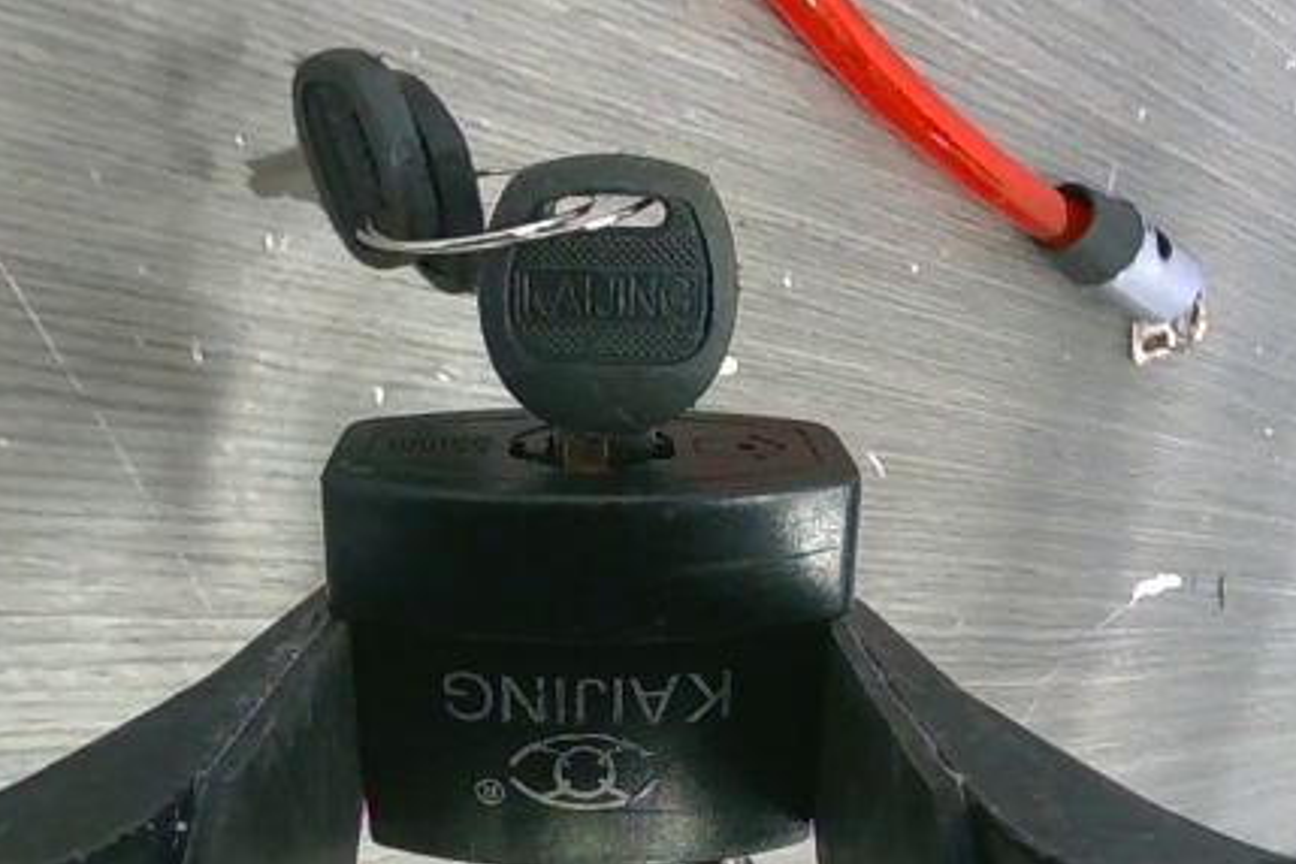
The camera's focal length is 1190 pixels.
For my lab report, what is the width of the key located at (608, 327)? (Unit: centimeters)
2.6 centimeters
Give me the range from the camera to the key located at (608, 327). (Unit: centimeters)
11.9 centimeters
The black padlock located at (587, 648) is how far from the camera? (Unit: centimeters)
12.2 centimeters
